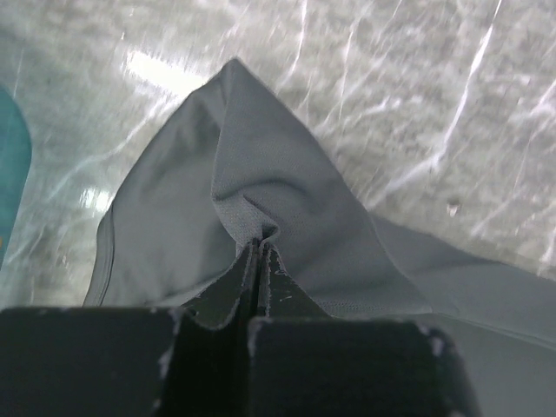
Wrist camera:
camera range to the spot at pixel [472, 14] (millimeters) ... 227
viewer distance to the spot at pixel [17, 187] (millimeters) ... 231
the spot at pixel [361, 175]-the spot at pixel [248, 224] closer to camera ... spot at pixel [248, 224]
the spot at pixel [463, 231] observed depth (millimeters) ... 262
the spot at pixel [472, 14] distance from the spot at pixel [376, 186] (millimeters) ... 131
